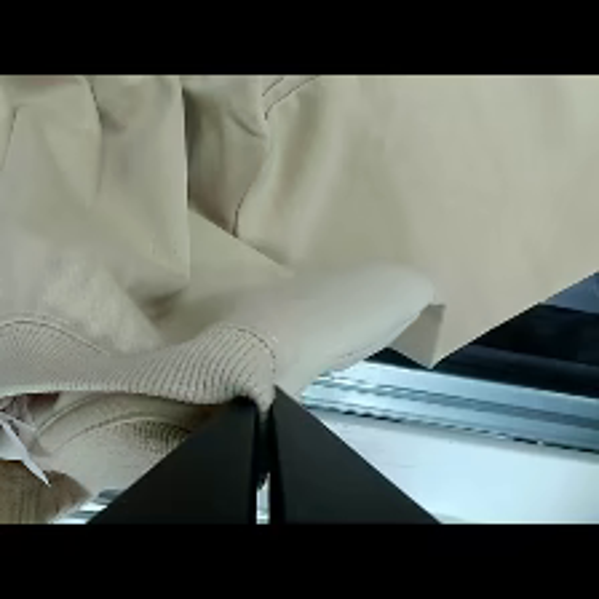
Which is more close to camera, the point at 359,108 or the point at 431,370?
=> It looks like the point at 359,108 is nearer.
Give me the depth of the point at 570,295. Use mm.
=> 400 mm from the camera.
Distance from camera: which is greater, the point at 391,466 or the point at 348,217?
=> The point at 391,466 is the more distant one.
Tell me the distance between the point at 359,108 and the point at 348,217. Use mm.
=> Around 63 mm, point to point.
